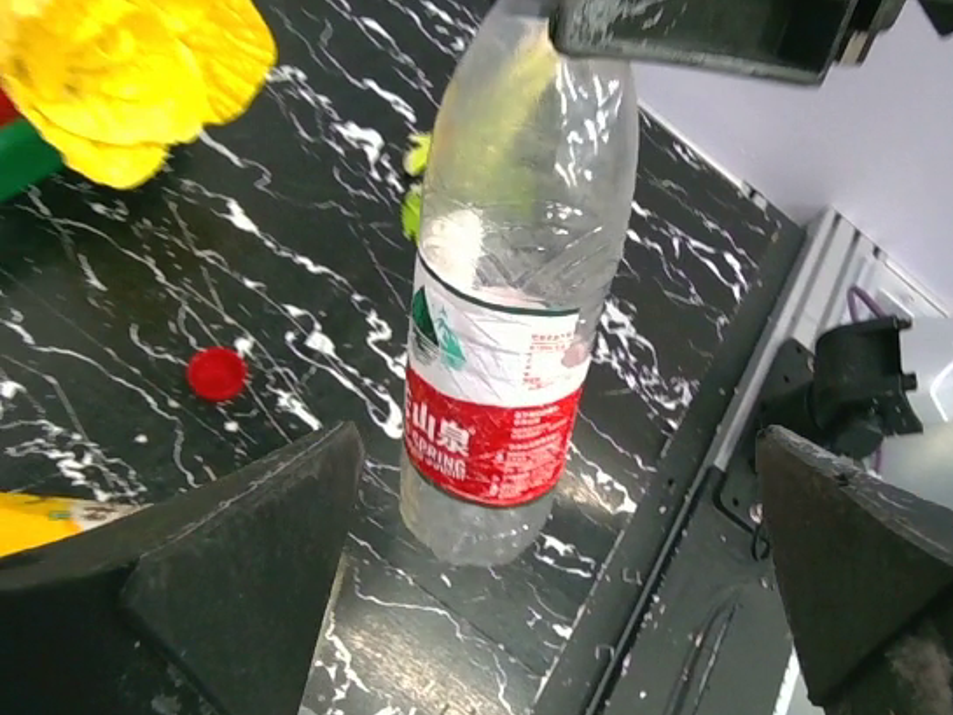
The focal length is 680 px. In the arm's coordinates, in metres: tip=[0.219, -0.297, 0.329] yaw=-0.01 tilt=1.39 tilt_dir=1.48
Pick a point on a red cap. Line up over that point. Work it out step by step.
Red cap: at (215, 371)
Where the gripper would land: (346, 618)
Gap right in the image ≈ -0.103 m
Gap up in the image ≈ 0.139 m
Image right, in the arm's axes = (cos(yaw), sin(yaw)) = (cos(-0.01), sin(-0.01)) = (1.000, -0.010)
Image up, in the arm's axes = (-sin(yaw), cos(yaw)) = (0.010, 1.000)
Move = gap right · image right + gap up · image up = -0.103 · (1.000, -0.010) + 0.139 · (0.010, 1.000) = (-0.102, 0.140) m
Goal = tip + move = (0.219, -0.297) + (-0.102, 0.140) = (0.117, -0.157) m
Distance to move = √((-0.102)² + 0.140²) = 0.173 m
Lined up before moving (within 0.02 m)? 0.173 ≥ 0.02, so no
